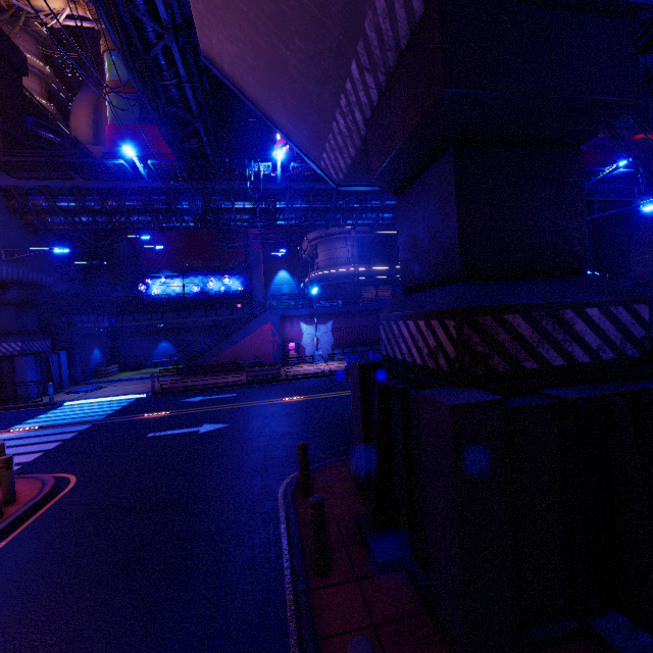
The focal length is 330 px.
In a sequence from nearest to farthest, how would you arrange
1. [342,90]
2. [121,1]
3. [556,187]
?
[556,187]
[342,90]
[121,1]

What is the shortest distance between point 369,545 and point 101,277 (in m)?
34.4

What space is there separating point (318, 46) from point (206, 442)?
1092 centimetres

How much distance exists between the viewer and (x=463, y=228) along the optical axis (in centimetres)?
449

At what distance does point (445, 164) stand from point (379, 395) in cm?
352

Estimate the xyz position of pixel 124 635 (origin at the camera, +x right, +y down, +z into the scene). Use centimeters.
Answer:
(-257, 393, 416)

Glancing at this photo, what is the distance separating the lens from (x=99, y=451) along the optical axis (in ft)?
35.3

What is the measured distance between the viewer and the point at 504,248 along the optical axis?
4.61 metres

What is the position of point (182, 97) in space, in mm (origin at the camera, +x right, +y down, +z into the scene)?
(-6657, -10562, 15055)

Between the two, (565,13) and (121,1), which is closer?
(565,13)

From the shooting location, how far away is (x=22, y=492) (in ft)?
25.8

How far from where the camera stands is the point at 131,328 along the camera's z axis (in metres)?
30.8

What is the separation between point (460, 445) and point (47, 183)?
24095 millimetres

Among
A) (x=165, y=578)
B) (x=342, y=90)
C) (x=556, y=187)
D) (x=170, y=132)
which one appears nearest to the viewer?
(x=556, y=187)

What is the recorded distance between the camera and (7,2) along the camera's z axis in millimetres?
34719

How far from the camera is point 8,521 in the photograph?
6609 mm

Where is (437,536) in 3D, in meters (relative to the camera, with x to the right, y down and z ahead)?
(1.26, 2.39, 3.72)

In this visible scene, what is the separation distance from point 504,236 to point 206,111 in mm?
20704

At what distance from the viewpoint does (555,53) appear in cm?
416

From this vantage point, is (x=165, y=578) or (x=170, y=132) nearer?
(x=165, y=578)

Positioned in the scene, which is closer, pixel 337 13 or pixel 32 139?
pixel 337 13

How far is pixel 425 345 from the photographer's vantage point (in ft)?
15.6

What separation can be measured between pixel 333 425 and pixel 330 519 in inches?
226
